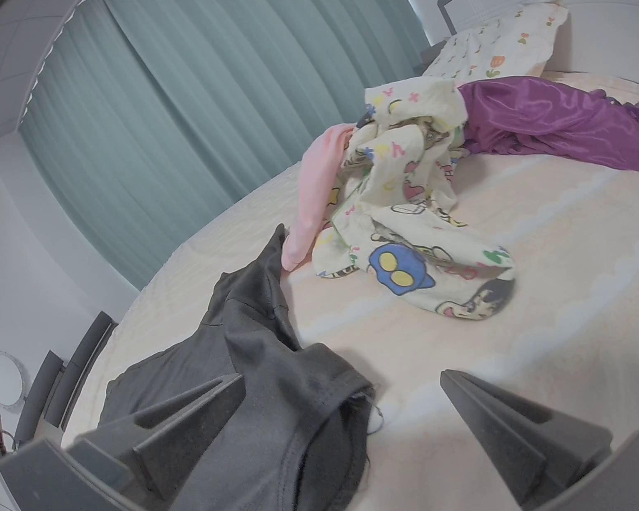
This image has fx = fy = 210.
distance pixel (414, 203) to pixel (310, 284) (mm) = 119
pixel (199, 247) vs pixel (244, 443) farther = pixel (199, 247)
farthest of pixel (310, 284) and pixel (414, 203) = pixel (310, 284)
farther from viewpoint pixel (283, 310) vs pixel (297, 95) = pixel (297, 95)
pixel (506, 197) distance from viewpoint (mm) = 147
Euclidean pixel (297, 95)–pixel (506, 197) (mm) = 1353
